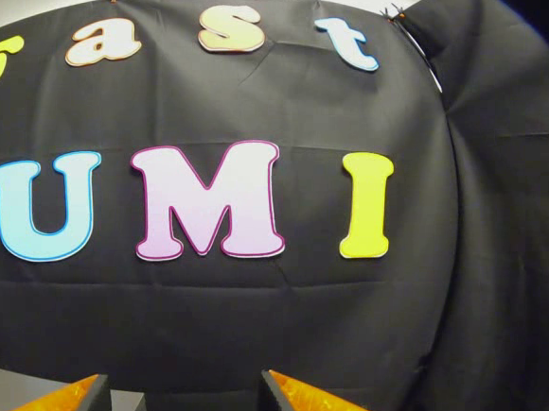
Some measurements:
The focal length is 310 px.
* **point [57, 235] depth estimate:** 0.640 m
* **point [77, 180] range from camera:** 0.664 m
* **depth of point [7, 68]:** 0.629 m
* **dist point [83, 250] to point [249, 127]:** 0.551 m
* **camera depth of point [83, 250]:** 0.653 m
* **d(point [98, 273], point [57, 235]):** 0.162 m
* **lens-to-point [249, 127] distance:** 0.766 m
* **distance between point [77, 180] and point [412, 205]:** 0.908 m
